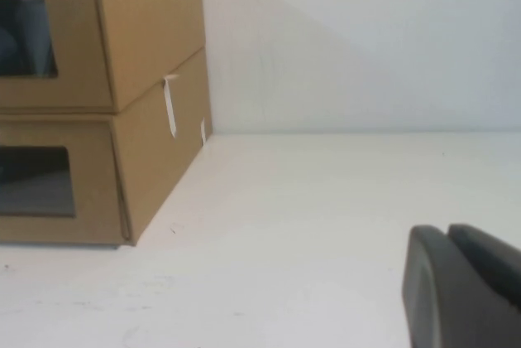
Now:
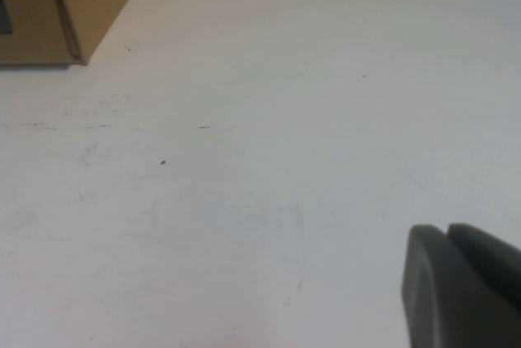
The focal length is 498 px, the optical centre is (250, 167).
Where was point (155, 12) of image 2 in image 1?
[199, 197]
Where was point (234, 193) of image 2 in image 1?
out of view
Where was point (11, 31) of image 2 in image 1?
[74, 216]
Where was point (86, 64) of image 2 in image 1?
[135, 244]
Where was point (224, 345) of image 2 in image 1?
out of view
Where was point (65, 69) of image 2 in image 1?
[116, 248]
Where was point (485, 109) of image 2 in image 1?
hidden
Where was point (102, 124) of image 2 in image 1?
[144, 306]
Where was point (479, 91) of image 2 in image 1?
hidden
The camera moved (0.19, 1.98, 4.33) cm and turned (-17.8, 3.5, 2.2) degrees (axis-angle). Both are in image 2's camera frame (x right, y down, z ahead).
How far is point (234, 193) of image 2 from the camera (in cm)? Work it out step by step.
Match in image 1: out of view, so can't triangulate
Depth by eye: about 32.5 cm
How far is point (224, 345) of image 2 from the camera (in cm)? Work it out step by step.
Match in image 1: out of view, so can't triangulate
Depth by eye: about 24.4 cm
